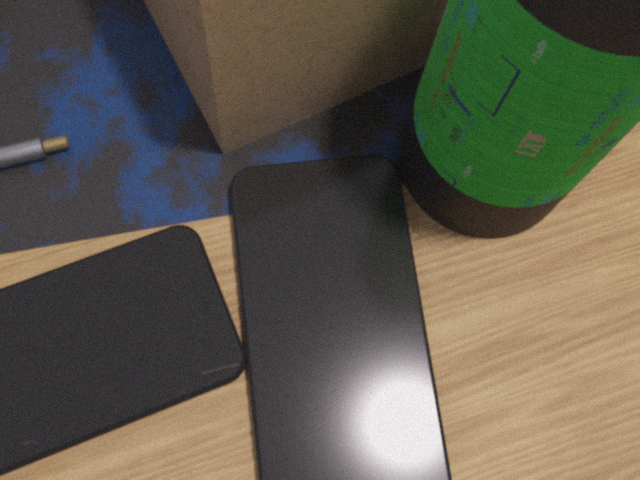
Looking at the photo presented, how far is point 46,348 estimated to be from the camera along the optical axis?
31.0cm

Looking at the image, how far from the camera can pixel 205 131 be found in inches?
13.79

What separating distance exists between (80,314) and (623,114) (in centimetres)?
21.4

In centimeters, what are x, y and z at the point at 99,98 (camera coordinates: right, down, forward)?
(-9.9, -6.3, 35.3)

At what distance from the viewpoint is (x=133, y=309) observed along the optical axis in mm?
316

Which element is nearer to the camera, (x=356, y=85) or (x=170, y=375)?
(x=170, y=375)

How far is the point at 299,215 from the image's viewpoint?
1.089 feet

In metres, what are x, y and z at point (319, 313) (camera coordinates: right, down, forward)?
(0.000, 0.030, 0.319)

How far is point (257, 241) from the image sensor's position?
32.7 cm

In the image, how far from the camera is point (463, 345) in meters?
0.33

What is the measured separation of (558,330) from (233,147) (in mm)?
160

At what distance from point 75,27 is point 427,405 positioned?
0.23 meters

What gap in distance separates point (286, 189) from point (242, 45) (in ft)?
0.26

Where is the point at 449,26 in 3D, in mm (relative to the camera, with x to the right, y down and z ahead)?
(41, -68, 249)

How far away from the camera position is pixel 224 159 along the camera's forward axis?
0.35 meters

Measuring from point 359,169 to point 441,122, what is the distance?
0.07 m

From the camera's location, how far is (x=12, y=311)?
31.3 centimetres

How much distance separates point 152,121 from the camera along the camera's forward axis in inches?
13.80

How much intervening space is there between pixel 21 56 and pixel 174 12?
0.10m
